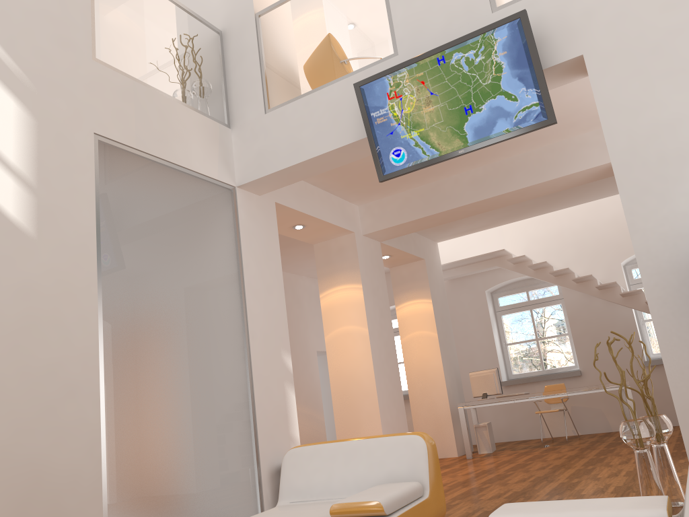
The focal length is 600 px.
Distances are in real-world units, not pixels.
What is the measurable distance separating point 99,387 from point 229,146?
269 cm

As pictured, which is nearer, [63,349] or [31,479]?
[31,479]

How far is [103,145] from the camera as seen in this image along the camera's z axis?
14.4 ft

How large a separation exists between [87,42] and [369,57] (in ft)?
7.32

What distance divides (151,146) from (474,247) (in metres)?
7.44

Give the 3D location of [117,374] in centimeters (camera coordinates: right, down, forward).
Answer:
(-153, 78, 402)

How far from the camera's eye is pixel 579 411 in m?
9.69

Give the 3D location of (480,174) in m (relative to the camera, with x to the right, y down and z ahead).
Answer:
(1.60, -0.98, 7.00)

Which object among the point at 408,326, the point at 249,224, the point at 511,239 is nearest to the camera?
the point at 249,224

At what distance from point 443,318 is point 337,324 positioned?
263 centimetres

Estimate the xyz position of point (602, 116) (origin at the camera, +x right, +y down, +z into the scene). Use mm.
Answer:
(1736, -957, 4014)

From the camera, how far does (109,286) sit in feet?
13.6

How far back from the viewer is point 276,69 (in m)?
5.63

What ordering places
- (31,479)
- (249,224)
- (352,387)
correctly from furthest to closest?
(352,387), (249,224), (31,479)

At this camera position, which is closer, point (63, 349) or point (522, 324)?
point (63, 349)

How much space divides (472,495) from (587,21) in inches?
151

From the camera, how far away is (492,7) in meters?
4.57

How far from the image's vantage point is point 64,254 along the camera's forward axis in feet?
12.7

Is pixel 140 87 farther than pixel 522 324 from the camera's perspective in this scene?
No

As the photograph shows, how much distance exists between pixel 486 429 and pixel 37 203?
6.97 m

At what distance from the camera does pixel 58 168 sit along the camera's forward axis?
399 centimetres

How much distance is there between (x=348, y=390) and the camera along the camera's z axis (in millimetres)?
7232

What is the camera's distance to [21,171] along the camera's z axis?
3.75 meters
